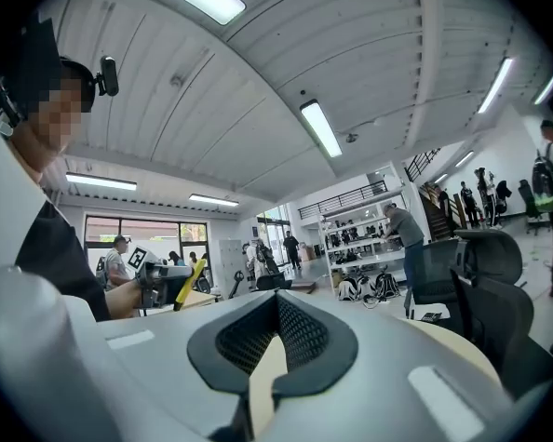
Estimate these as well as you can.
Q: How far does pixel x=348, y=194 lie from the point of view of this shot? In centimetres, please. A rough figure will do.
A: Approximately 820 cm.
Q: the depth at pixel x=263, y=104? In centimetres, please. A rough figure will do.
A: Maybe 140 cm.
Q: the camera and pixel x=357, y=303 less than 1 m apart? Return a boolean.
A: false
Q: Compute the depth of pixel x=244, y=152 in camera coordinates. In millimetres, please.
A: Estimated at 2185 mm.
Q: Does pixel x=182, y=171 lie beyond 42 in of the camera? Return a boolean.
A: true
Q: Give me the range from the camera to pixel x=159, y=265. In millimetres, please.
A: That's 279 mm.
